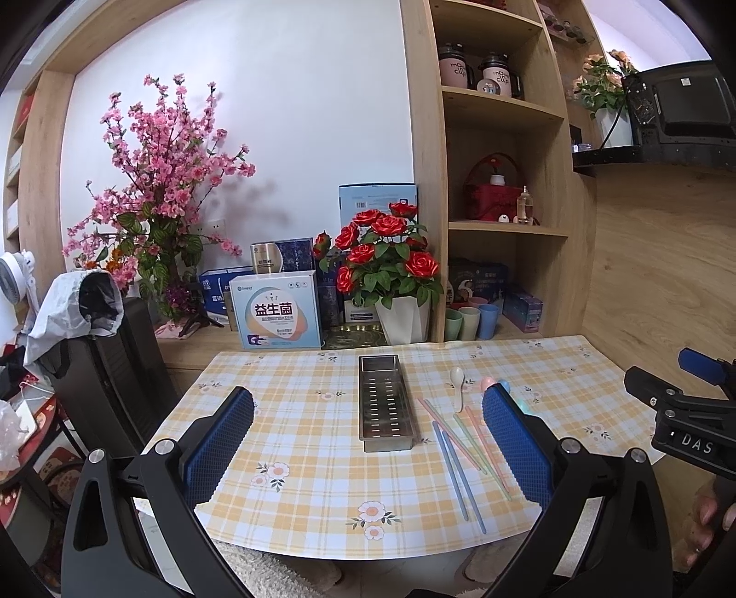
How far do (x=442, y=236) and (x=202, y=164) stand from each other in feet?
2.530

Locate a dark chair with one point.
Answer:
(115, 362)

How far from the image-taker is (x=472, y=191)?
876mm

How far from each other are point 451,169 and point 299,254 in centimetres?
63.4

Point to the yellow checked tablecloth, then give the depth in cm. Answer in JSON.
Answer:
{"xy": [299, 460], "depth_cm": 42.8}

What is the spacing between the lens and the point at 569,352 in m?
0.699

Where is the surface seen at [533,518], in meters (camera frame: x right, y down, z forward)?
(0.243, 0.309, 0.268)

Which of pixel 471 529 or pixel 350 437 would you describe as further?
pixel 350 437

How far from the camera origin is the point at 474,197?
34.56 inches

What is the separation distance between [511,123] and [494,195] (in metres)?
0.280

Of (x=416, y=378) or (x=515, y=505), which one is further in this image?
(x=416, y=378)

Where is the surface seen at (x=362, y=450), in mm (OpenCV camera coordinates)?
(-6, 253, 453)

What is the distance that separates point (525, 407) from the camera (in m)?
0.510

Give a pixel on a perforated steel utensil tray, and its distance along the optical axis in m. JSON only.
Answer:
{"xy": [385, 403], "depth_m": 0.574}

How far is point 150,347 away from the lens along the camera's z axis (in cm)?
70.3

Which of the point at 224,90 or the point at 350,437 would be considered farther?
the point at 224,90

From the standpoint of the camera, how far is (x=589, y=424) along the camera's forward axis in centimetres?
41.4

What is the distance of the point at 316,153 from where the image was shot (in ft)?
3.107

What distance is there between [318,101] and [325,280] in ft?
2.314

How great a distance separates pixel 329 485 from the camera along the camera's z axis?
0.378 meters
